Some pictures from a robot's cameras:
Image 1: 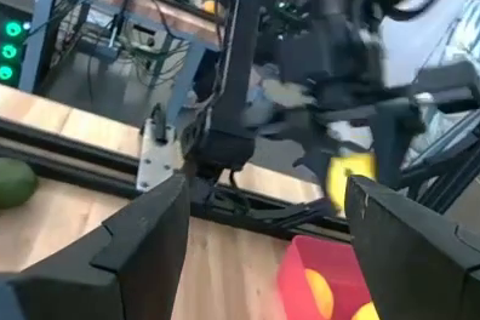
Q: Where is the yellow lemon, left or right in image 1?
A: Right
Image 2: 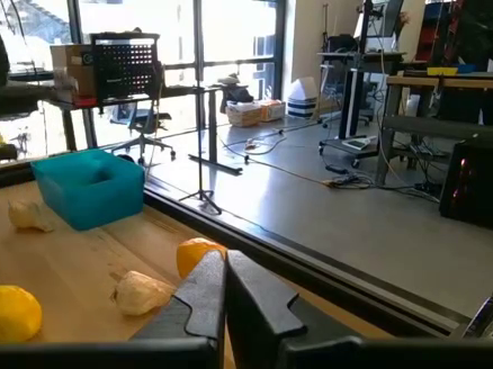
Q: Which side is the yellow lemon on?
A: Left
